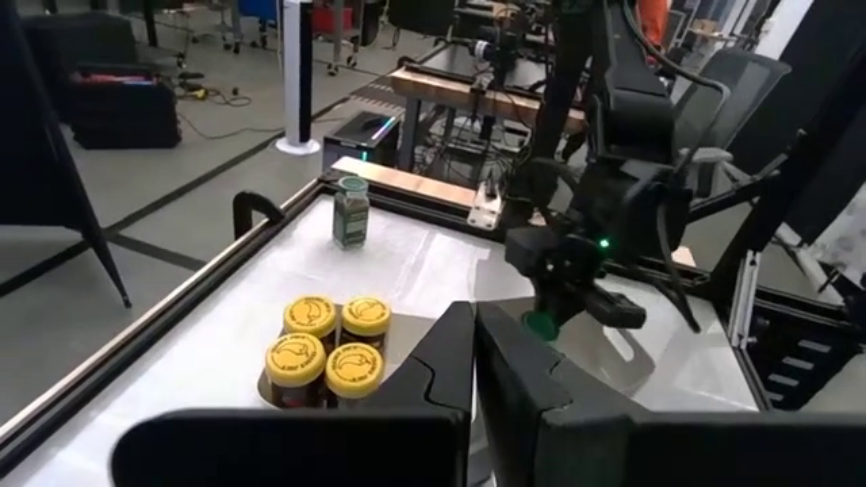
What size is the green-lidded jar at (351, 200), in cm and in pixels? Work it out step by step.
Actual size ≈ 11.2 cm
Opposite edges: (351, 176), (351, 246)
Apparent size = 246 − 176 = 70 px
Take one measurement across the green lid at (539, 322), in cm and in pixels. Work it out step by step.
Actual size ≈ 4.3 cm
Opposite edges: (527, 312), (557, 338)
Apparent size = √((557 − 527)² + (338 − 312)²) = 40 px
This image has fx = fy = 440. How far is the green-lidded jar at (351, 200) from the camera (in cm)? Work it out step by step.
Distance = focal length × actual size ÷ apparent size = 440 × 11.2 ÷ 70 = 70.4 cm
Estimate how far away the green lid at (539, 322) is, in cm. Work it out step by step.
Distance = focal length × actual size ÷ apparent size = 440 × 4.3 ÷ 40 = 47.3 cm
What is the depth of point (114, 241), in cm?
190.7
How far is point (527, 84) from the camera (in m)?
1.869
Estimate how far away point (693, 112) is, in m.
2.272
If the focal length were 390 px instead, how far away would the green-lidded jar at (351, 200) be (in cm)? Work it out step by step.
Distance = focal length × actual size ÷ apparent size = 390 × 11.2 ÷ 70 = 62.4 cm
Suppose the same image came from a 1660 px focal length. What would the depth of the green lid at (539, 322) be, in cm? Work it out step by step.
Distance = focal length × actual size ÷ apparent size = 1660 × 4.3 ÷ 40 = 178.4 cm
